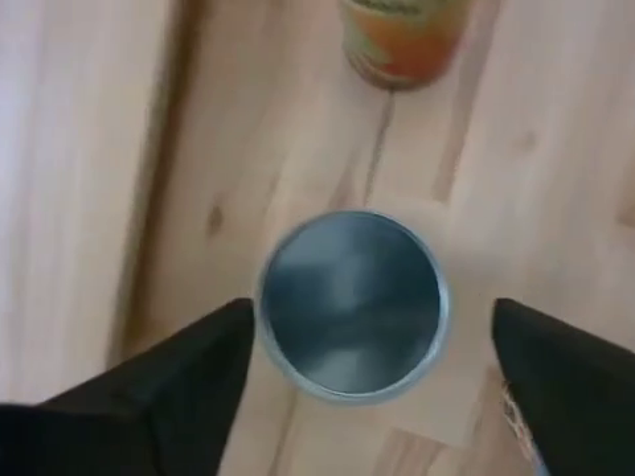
Is the spot at pixel (77, 103) further away from the camera than the spot at pixel (562, 351)?
Yes
Is the spot at pixel (119, 392) further away from the camera than the spot at pixel (265, 193)?
No
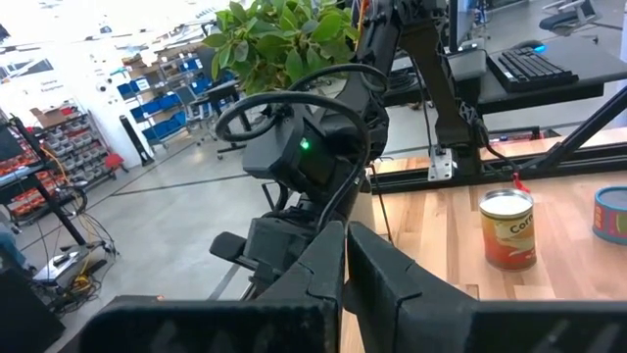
Is the spot at pixel (58, 30) further away from the camera than the spot at pixel (390, 25)?
Yes
Is the spot at pixel (488, 62) further away from the camera than the spot at pixel (179, 58)?
No
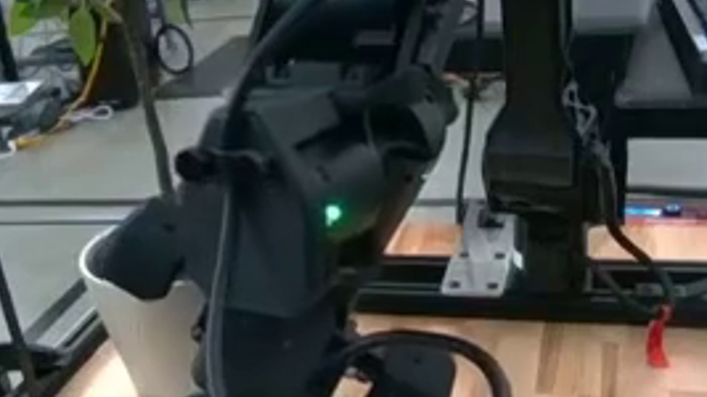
Is the spot at pixel (620, 93) further away from the camera than the spot at pixel (692, 250)?
Yes
Is the spot at pixel (406, 67) further away from the camera than the spot at pixel (104, 128)?
No
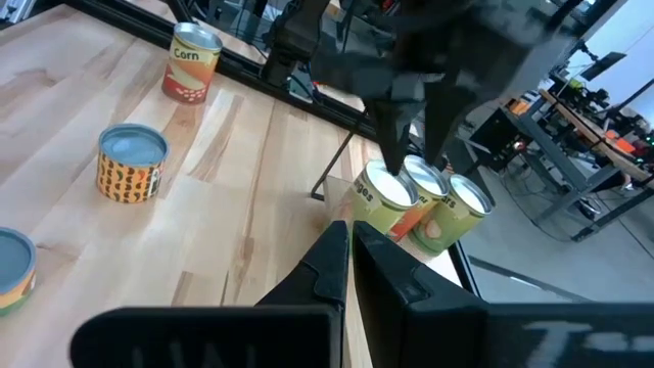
Is the spot at pixel (640, 275) further away from the camera than the spot at pixel (521, 21)?
Yes
Is the spot at pixel (395, 277) further away from the camera than the spot at pixel (513, 149)?
No
